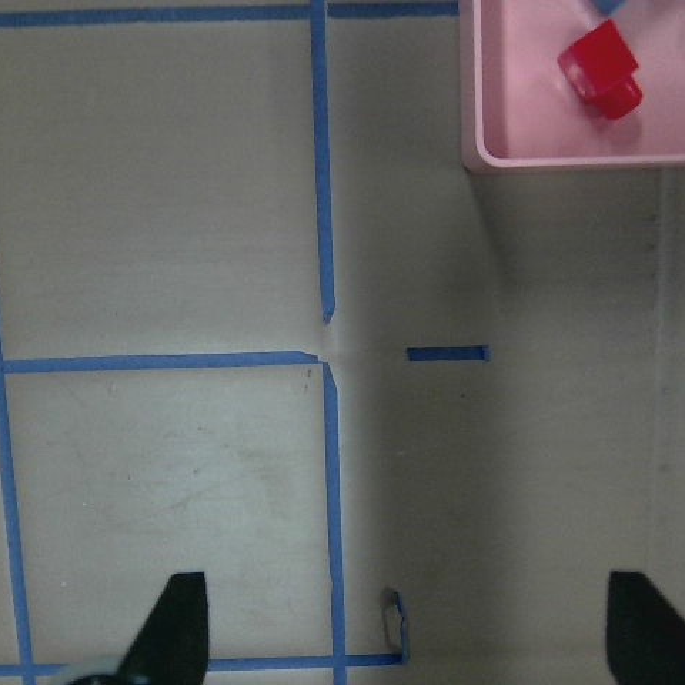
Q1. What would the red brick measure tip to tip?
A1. 0.059 m

